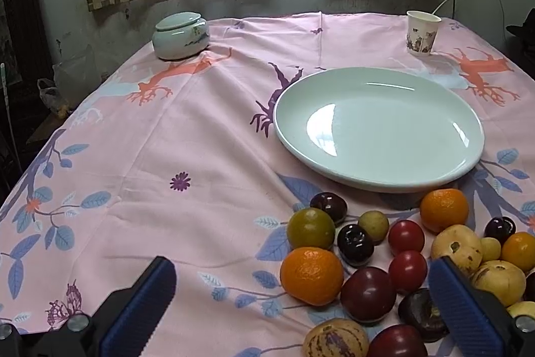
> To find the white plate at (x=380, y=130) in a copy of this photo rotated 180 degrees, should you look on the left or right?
left
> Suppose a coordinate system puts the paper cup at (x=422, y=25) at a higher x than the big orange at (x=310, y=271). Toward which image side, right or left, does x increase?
right
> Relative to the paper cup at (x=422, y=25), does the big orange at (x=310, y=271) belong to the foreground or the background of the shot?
the foreground
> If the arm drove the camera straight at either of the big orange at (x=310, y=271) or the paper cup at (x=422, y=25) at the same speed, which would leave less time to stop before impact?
the big orange
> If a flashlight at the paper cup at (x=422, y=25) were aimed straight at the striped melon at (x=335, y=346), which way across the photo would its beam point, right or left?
left
